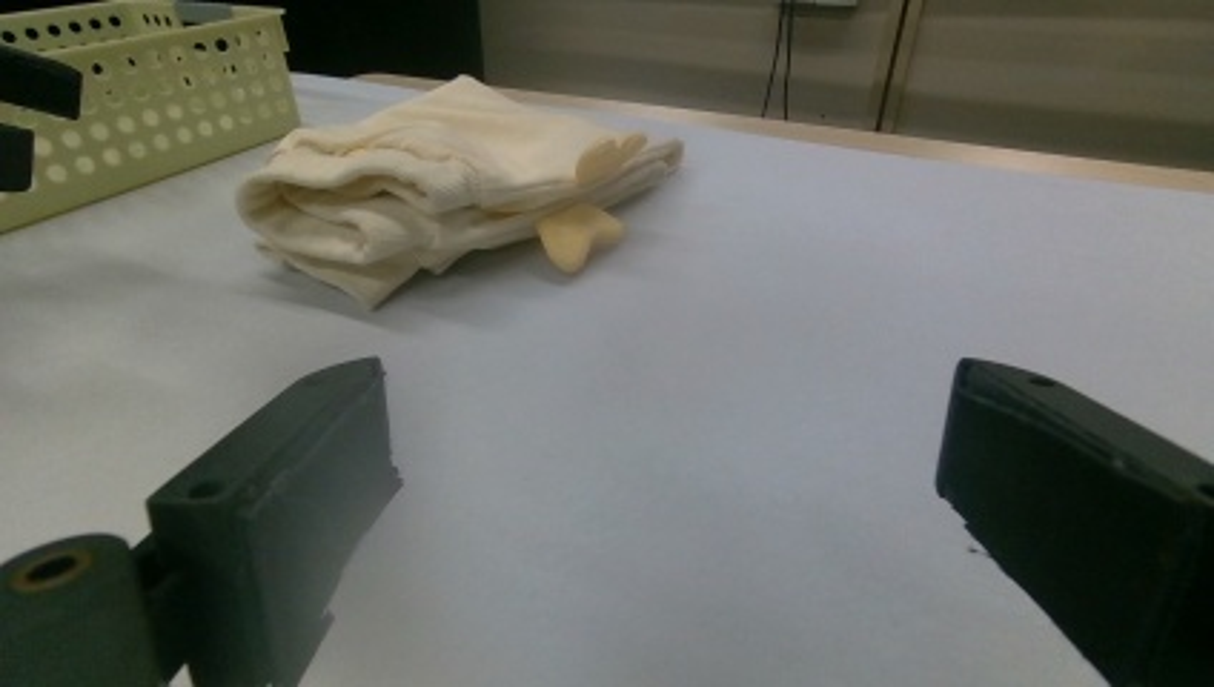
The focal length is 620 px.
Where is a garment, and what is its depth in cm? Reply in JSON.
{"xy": [442, 173], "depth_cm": 25.1}
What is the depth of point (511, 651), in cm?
14.6
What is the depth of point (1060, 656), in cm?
14.0
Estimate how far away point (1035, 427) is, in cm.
7.4
